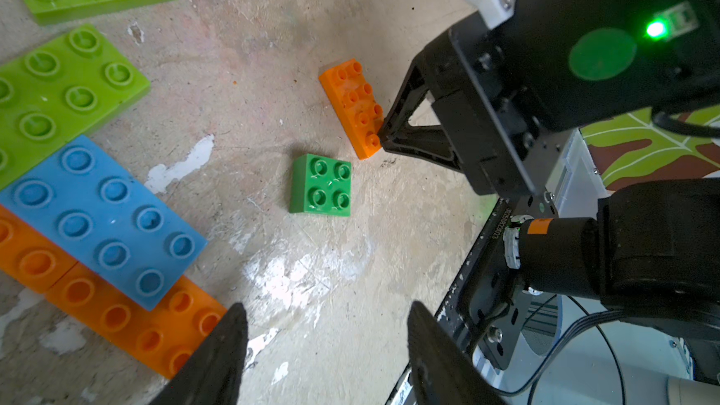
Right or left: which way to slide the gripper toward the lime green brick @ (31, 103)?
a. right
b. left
b
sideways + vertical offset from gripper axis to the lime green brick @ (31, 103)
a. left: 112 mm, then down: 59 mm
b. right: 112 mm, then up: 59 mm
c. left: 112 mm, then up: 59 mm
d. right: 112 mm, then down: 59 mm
c
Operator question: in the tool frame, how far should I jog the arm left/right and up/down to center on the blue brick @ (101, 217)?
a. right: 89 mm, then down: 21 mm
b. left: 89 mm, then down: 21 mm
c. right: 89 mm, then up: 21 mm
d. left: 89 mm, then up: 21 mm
d
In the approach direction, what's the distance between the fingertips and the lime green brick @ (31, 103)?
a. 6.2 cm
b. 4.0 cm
b
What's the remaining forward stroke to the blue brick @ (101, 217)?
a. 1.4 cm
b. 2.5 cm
b
